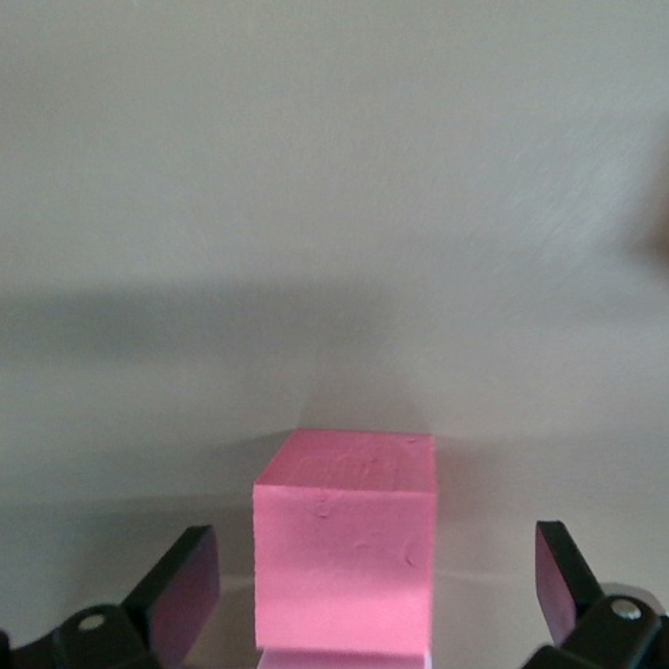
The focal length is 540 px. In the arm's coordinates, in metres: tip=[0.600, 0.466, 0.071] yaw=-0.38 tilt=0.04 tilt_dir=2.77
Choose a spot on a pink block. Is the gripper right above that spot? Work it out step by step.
Pink block: at (346, 501)
Spot straight below the gripper: (378, 527)
Error right in the image ≈ -0.010 m
Error up in the image ≈ 0.008 m
Image right, in the arm's axes = (cos(yaw), sin(yaw)) = (cos(-0.38), sin(-0.38)) = (0.929, -0.371)
Image up, in the arm's axes = (-sin(yaw), cos(yaw)) = (0.371, 0.929)
Move = error right × image right + error up × image up = -0.010 × (0.929, -0.371) + 0.008 × (0.371, 0.929) = (-0.006, 0.011) m
Target = tip + move = (0.600, 0.466) + (-0.006, 0.011) = (0.594, 0.477) m
Length of the move = √((-0.006)² + 0.011²) = 0.013 m
Lined up (within 0.02 m)? 0.013 < 0.02, so yes
